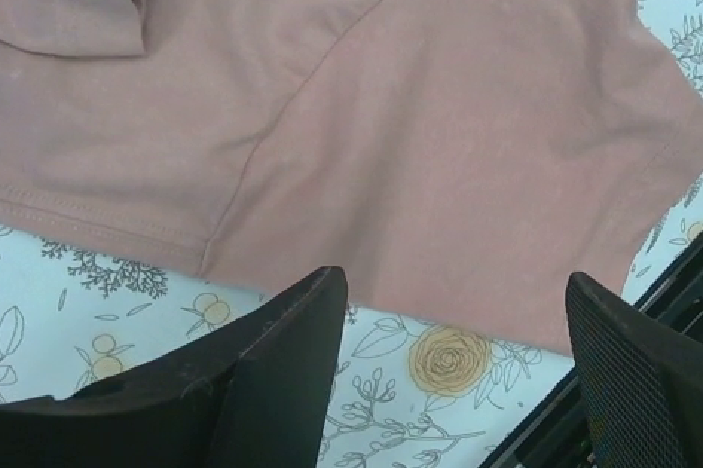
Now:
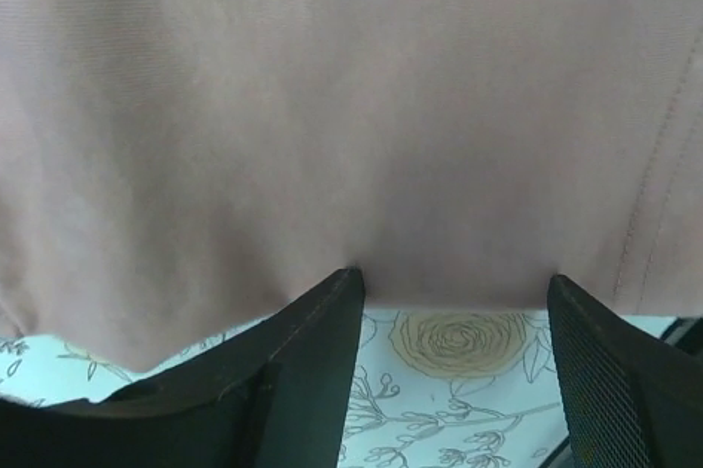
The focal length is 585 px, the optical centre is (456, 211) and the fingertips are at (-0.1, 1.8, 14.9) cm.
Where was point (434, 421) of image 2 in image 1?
[403, 431]
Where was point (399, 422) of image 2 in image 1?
[379, 428]
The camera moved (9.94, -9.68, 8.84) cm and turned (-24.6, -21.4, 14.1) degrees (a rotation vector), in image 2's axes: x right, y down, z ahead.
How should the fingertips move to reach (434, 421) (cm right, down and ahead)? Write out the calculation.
Same point in image 1: (403, 431)
Lens distortion: small
Corrected for the turn = (403, 431) rotated by (24.6, 21.4, -14.1) degrees = (648, 152)
Shift in y = 152 − 421 = -269 px
Pixels from centre = 152 − 211 = -59 px
Depth = (focal length × move down − pixels from centre × move ahead) ÷ shift = (585 × (-9.68) − (-59) × 8.84) ÷ (-269) = (-5662.8 − (-521.56)) ÷ (-269) = -5141.24 ÷ (-269) = 19.1 cm
Right of the camera = (x − centre x) × depth ÷ focal length = (434 − 456) × 19.1 ÷ 585 = -0.7 cm
Down from the camera = (y − centre y) × depth ÷ focal length = (421 − 211) × 19.1 ÷ 585 = 6.9 cm
From the fingertips = (right, down, depth) − fingertips = (-0.7, 6.9, 19.1) − (-0.1, 1.8, 14.9) = (-0.6, 5.1, 4.2) cm
Is that point where the fingertips would close? no
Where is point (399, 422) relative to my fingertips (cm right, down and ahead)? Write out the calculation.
Same point in image 1: (379, 428)
Lens distortion: small
Corrected for the turn = (379, 428) rotated by (24.6, 21.4, -14.1) degrees = (623, 154)
Shift in y = 154 − 422 = -268 px
Pixels from centre = 154 − 211 = -57 px
Depth = (focal length × move down − pixels from centre × move ahead) ÷ shift = (585 × (-9.68) − (-57) × 8.84) ÷ (-268) = (-5662.8 − (-503.88)) ÷ (-268) = -5158.92 ÷ (-268) = 19.2 cm
Right of the camera = (x − centre x) × depth ÷ focal length = (399 − 456) × 19.2 ÷ 585 = -1.9 cm
Down from the camera = (y − centre y) × depth ÷ focal length = (422 − 211) × 19.2 ÷ 585 = 6.9 cm
From the fingertips = (right, down, depth) − fingertips = (-1.9, 6.9, 19.2) − (-0.1, 1.8, 14.9) = (-1.8, 5.1, 4.3) cm
Is that point where the fingertips would close? no
